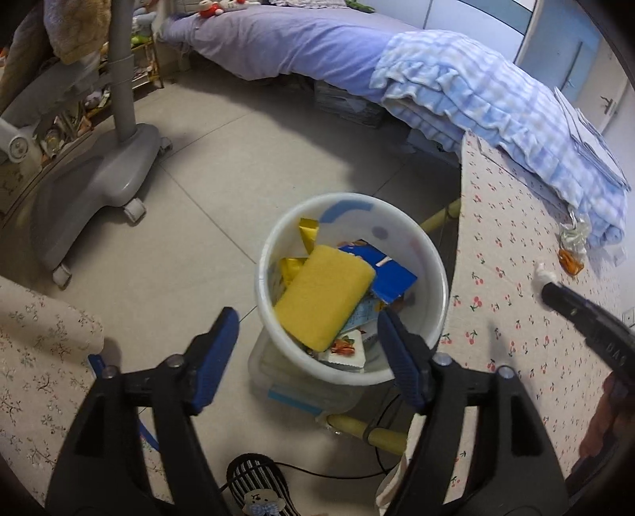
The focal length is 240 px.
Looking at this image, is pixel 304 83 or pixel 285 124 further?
pixel 304 83

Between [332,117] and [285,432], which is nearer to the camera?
[285,432]

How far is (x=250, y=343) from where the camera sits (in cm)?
45.6

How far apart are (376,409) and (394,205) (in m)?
0.53

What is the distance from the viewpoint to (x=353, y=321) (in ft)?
0.80

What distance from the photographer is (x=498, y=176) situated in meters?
0.31

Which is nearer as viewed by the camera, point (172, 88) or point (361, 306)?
point (361, 306)

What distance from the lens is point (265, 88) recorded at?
3.119ft

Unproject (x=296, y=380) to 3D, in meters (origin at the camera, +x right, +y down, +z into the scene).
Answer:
(-0.016, 0.191, 0.321)

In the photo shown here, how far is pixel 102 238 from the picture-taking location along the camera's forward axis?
52.3 centimetres

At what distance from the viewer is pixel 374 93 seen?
1.682 ft

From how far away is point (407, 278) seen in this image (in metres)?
0.26

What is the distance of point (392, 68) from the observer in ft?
1.27

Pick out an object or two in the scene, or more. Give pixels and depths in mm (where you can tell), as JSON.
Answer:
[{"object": "striped slipper", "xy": [258, 484]}, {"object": "grey wheeled stand", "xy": [99, 170]}, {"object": "white trash bin", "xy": [430, 254], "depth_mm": 233}, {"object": "yellow sponge", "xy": [324, 296], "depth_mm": 203}, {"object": "cherry-print mattress", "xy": [516, 317]}, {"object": "blue checked quilt", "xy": [495, 111], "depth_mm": 307}]

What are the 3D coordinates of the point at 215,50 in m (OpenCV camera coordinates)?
(-0.394, -0.850, 0.726)

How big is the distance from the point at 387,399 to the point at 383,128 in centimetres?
92.1

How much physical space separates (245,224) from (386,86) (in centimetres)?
47.0

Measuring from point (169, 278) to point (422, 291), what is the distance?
0.51 metres
